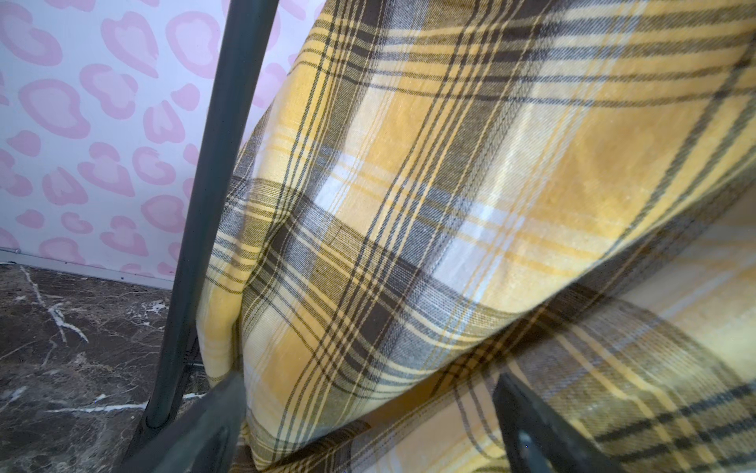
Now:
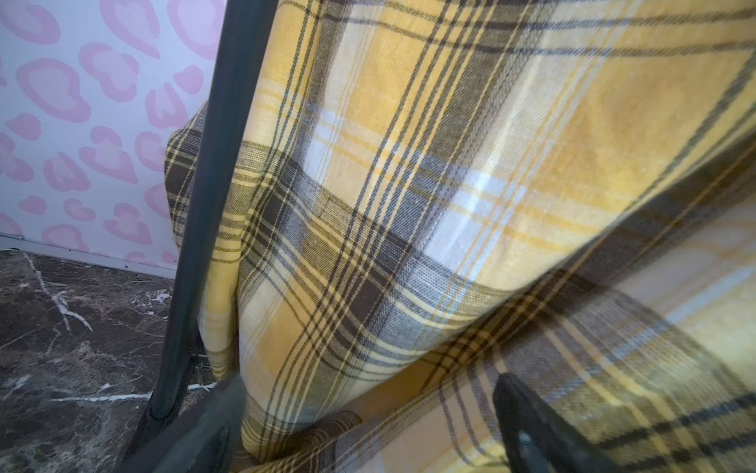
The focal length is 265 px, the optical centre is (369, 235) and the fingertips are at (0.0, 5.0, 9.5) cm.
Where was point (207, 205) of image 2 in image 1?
[202, 220]
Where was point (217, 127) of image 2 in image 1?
[213, 149]
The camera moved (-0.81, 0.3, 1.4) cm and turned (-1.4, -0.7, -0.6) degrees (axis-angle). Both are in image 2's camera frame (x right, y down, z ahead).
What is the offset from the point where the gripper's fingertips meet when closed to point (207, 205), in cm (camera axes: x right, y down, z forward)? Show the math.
Same point in image 1: (202, 220)
Lens distortion: small
With the camera's turn undone = (202, 220) rotated by (1.4, 0.7, 0.6) degrees = (206, 212)
Disparity in y = 212 - 205 = 7 px, too small to triangulate
Estimated depth ≈ 18.6 cm
Right of the camera = (x - centre x) * depth / focal length = (207 - 369) * 18.6 / 265 = -11.4 cm
Down from the camera = (y - centre y) * depth / focal length = (205 - 235) * 18.6 / 265 = -2.1 cm
Offset = (right, down, depth) - fingertips = (-11.4, -2.1, 18.6) - (0.0, 5.0, 9.5) = (-11.4, -7.1, 9.1) cm
Between the fingers? no
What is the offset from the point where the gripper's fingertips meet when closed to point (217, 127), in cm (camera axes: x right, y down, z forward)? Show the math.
Same point in image 1: (213, 149)
Lens distortion: small, but non-square pixels can throw off triangulation
Estimated depth ≈ 15.8 cm
Right of the camera ≈ -9.0 cm
Down from the camera ≈ -6.1 cm
Offset = (right, down, depth) - fingertips = (-9.0, -6.1, 15.8) - (0.0, 5.0, 9.5) = (-9.0, -11.1, 6.3) cm
Between the fingers? no
